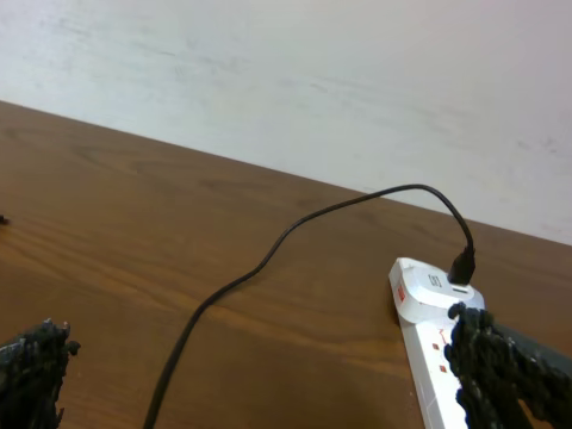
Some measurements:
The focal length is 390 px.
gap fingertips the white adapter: 279 millimeters
